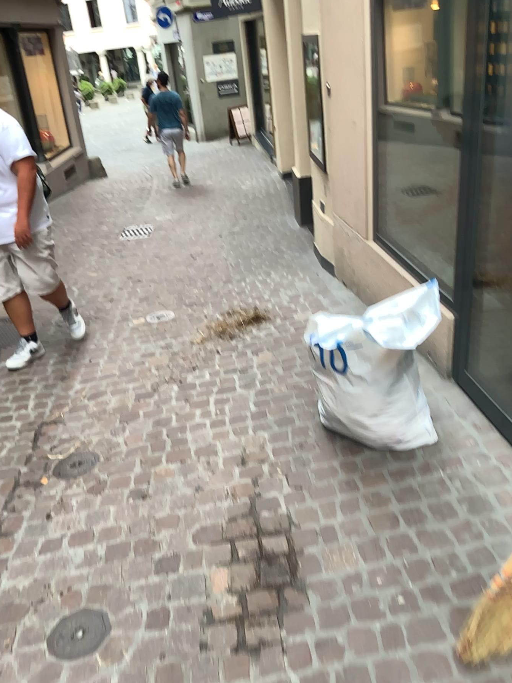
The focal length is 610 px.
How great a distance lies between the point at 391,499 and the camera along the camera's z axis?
2.25 m

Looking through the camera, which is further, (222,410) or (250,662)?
(222,410)

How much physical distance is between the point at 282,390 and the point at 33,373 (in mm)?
1713

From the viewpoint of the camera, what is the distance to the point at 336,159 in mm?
3761

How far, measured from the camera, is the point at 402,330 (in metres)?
2.10

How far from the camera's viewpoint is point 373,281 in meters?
3.77

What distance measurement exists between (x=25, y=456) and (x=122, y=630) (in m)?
1.30

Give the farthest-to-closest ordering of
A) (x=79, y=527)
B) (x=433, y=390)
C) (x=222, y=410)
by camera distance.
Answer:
(x=222, y=410) > (x=433, y=390) > (x=79, y=527)

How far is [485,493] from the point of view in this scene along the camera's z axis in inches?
86.2

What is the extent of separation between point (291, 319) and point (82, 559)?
2.27m

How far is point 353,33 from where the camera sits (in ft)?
10.7

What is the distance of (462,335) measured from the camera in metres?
3.02

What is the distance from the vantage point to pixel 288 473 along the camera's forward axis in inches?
97.7

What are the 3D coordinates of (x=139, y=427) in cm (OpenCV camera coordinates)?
(-58, 43, 301)

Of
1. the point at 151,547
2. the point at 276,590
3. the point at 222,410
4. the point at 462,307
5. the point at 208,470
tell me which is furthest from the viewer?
the point at 462,307

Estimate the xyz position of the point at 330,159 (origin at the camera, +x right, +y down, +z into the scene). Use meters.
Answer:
(0.47, -1.14, 3.82)

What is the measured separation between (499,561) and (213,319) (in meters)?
2.73

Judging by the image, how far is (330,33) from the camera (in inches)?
136

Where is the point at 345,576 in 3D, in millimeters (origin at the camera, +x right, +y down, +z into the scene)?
(285, 750, 1945)

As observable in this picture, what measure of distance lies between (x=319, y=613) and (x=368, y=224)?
254 cm

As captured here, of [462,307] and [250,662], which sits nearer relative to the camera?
[250,662]

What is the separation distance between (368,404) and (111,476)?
1.17 m

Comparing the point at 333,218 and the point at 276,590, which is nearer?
the point at 276,590
